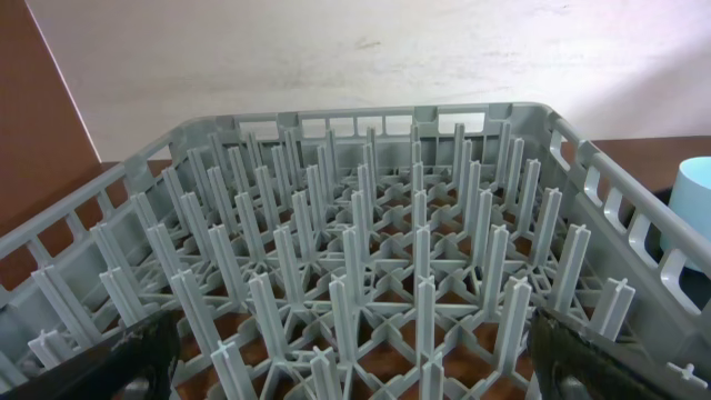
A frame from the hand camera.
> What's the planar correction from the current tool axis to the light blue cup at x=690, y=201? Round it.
Move the gripper 0.28 metres right and 0.06 metres down.
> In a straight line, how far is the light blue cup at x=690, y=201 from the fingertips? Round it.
0.35 metres from the fingertips.
